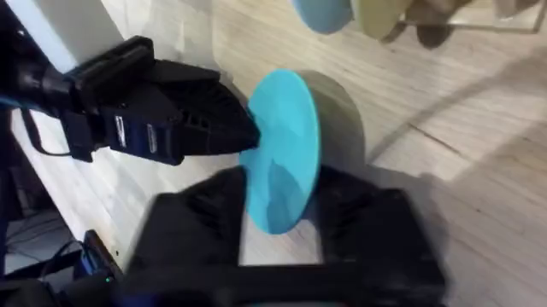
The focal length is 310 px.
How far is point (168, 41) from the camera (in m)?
0.326
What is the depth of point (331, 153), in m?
0.221
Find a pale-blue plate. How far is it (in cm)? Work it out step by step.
Position in the image: (282, 163)
Edges: (267, 232), (295, 73)
Size in pixels = sqrt((295 - 267)^2 + (232 - 73)^2) = 161 px
True size ≈ 11.0 cm
Depth = focal length * true size / size in pixels = 310 * 11.0 / 161 = 21.2 cm
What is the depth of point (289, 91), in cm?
20.8
